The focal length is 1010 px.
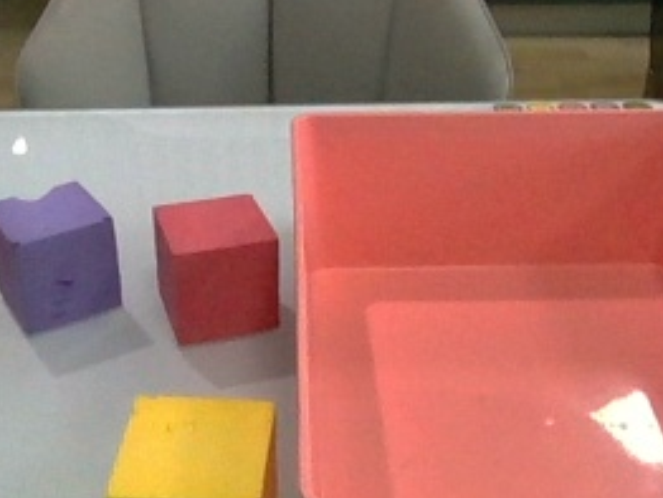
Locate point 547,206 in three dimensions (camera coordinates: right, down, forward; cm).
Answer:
(13.1, -2.6, 62.7)

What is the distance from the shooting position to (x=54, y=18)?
95.7 cm

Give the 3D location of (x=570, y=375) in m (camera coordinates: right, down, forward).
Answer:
(0.127, 0.068, 0.548)

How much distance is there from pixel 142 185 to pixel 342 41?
1.242ft

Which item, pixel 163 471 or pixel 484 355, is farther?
pixel 484 355

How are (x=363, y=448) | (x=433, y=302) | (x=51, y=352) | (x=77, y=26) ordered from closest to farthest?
(x=363, y=448), (x=51, y=352), (x=433, y=302), (x=77, y=26)

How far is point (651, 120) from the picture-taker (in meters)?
0.603

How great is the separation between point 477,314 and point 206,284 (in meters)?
0.162

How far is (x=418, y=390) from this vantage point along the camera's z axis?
535mm

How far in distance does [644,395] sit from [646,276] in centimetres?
12.0

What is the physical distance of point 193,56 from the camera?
1047 mm

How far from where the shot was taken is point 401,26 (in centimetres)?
102.9

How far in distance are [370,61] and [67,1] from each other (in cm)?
31.2

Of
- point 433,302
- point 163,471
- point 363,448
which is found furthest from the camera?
point 433,302

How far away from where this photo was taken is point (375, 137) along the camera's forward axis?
0.601 meters

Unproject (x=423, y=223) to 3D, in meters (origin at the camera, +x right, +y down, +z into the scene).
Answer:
(0.056, -0.016, 0.629)

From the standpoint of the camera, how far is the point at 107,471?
476 mm

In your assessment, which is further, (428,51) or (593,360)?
(428,51)

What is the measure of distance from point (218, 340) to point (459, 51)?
1.721 ft

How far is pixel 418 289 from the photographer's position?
0.620m

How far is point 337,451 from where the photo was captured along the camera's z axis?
1.616 feet

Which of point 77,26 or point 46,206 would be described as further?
point 77,26

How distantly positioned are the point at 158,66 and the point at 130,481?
28.74 inches
